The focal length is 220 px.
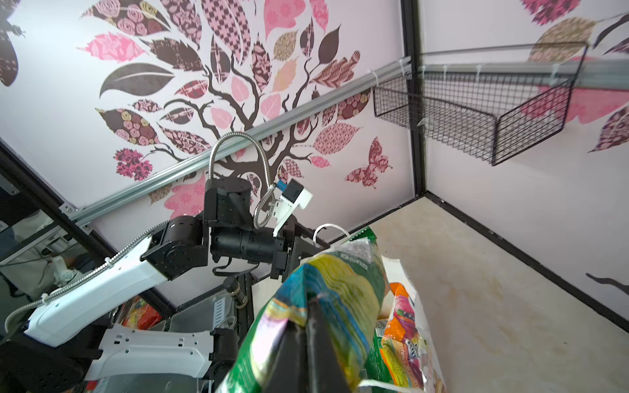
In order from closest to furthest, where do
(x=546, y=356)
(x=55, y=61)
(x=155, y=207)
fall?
(x=546, y=356) < (x=55, y=61) < (x=155, y=207)

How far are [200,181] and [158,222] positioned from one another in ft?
0.573

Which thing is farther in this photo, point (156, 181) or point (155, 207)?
point (155, 207)

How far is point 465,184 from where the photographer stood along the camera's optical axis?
0.694 m

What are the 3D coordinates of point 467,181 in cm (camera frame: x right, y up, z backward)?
(49.9, 2.1, -68.0)

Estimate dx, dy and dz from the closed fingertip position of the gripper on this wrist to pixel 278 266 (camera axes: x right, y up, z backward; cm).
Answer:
(-4.3, -6.0, -24.4)

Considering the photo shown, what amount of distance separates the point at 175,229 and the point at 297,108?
1.376ft

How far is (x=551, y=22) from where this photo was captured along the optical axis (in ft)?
1.228

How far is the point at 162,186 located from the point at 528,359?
910 mm

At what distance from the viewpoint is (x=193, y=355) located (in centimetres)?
43.9

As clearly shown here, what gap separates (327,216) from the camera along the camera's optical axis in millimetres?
835

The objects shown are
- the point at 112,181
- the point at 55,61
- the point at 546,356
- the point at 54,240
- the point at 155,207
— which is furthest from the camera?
the point at 54,240

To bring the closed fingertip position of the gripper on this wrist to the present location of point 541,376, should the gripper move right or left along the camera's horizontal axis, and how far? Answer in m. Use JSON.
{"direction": "right", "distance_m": 0.425}

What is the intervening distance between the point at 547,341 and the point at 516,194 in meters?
0.299

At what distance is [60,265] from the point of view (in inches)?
38.92

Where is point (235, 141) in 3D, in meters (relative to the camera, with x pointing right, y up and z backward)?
(-0.194, 0.120, -0.600)

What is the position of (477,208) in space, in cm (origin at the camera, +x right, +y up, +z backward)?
(53.1, -5.5, -68.3)

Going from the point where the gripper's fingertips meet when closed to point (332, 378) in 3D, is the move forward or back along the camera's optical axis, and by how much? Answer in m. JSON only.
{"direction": "back", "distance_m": 0.038}

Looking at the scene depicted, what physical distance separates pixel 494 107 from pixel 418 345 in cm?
51.7

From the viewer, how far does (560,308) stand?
465 mm

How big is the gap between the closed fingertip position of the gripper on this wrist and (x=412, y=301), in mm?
303

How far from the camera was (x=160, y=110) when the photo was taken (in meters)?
0.547

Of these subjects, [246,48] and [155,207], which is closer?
[246,48]

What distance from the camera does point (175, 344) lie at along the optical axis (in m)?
0.434

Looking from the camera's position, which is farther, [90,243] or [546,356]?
[90,243]

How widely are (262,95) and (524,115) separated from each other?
0.600 metres

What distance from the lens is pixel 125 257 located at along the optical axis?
337mm
